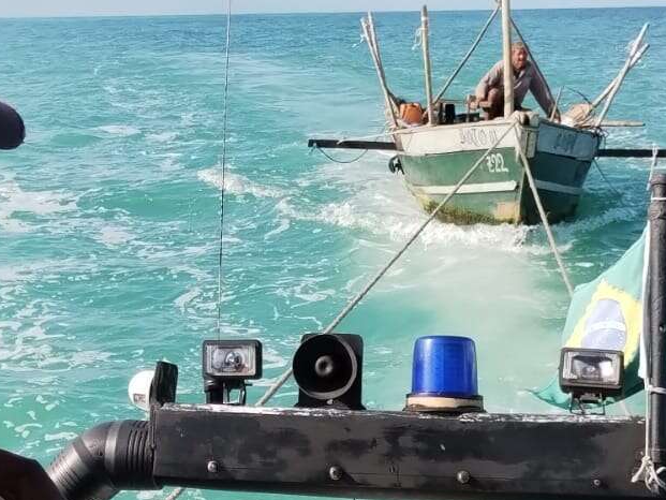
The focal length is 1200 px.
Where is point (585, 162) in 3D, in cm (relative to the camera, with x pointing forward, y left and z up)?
(1435, -292, 102)

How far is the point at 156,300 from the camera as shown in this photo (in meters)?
12.5

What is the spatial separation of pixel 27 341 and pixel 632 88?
24820 mm

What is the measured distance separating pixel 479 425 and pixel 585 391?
27 centimetres

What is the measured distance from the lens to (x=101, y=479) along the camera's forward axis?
2709mm

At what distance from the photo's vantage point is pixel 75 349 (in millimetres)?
10848

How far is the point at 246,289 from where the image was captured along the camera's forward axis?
42.4 feet

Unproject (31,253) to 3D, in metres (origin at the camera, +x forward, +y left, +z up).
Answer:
(14.25, 3.64, -0.04)

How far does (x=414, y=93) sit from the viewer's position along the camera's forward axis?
106ft

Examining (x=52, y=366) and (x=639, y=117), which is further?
(x=639, y=117)

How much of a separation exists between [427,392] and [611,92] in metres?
13.0

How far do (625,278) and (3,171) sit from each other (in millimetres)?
16626

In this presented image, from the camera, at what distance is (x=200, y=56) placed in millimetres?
37591

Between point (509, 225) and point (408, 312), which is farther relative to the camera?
point (509, 225)

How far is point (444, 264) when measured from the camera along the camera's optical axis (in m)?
13.0

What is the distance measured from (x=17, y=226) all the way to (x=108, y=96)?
45.7 feet

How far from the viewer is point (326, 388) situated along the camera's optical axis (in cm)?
263

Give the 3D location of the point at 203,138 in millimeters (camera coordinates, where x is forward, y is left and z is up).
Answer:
(21893, 2386, 2031)

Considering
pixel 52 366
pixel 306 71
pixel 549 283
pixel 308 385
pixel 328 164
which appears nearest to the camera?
pixel 308 385

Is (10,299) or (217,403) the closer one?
(217,403)

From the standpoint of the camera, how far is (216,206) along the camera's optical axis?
1639 centimetres

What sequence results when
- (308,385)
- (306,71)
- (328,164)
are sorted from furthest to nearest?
(306,71)
(328,164)
(308,385)

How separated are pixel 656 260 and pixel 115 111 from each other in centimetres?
2430
